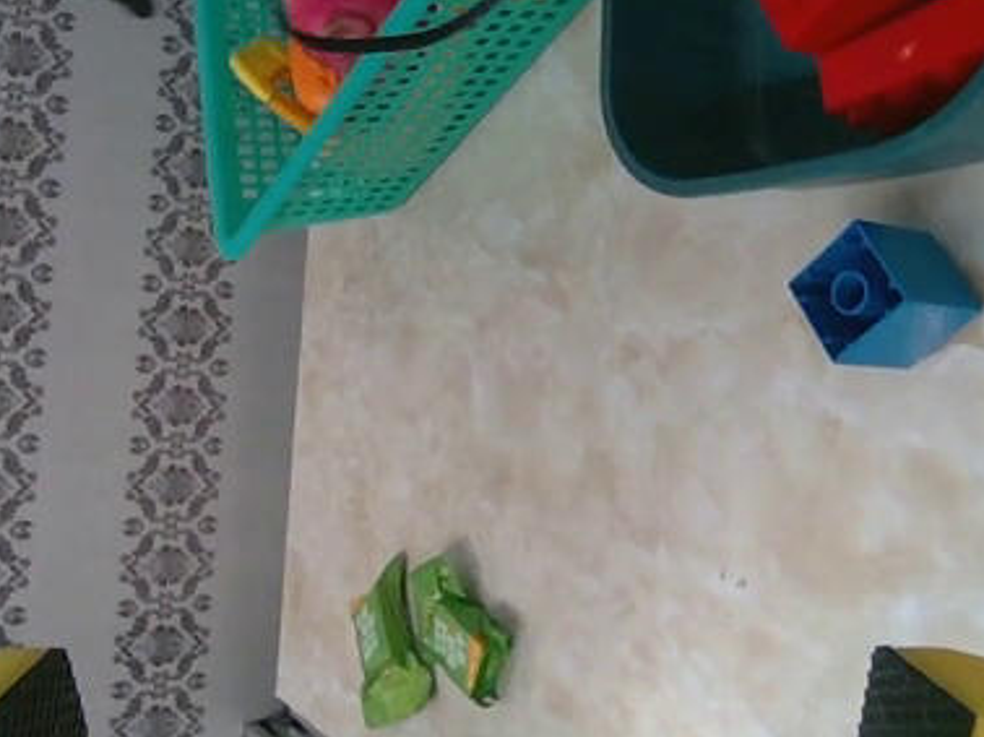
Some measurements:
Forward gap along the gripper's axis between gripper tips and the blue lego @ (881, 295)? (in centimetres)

Approx. 20.6cm

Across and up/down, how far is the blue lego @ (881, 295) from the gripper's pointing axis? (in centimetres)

Right by 12.3cm and down by 5.5cm

